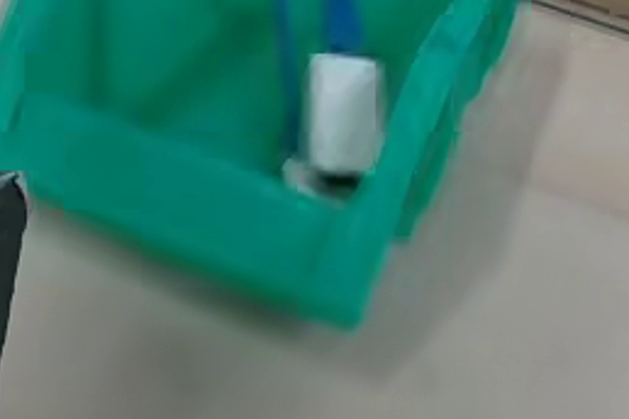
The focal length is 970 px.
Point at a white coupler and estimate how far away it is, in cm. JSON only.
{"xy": [344, 110], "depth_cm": 26.7}
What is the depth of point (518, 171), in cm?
32.4
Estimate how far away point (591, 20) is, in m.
0.431
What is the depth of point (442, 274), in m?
0.277
